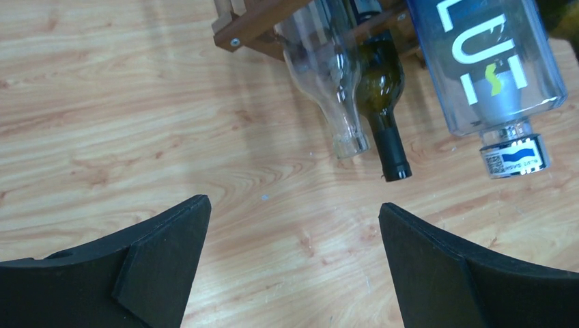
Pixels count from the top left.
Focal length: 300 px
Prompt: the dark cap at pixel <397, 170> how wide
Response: about 2.6 cm

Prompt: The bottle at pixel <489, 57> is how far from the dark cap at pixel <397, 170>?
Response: about 15.9 cm

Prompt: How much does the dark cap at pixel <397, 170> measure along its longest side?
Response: about 5.7 cm

